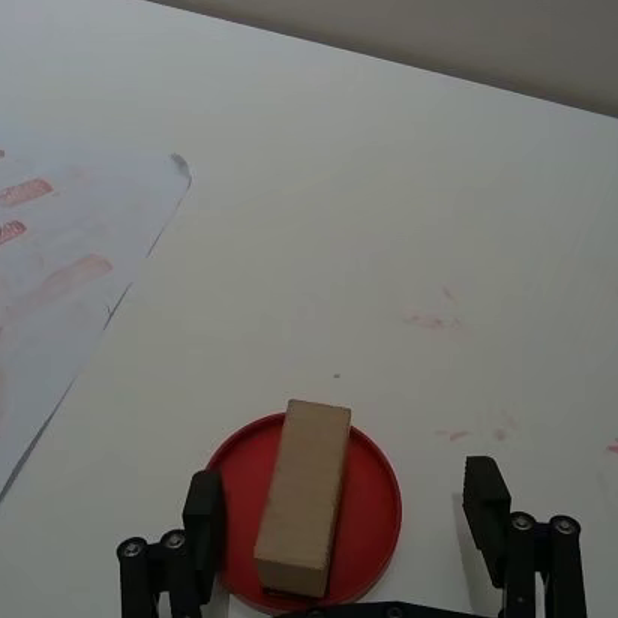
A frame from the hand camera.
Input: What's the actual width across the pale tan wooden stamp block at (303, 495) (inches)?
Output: 0.7 inches, roughly.
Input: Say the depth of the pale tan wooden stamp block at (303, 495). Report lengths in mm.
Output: That's 162 millimetres.
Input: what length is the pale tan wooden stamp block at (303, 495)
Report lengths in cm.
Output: It comes to about 5.4 centimetres.
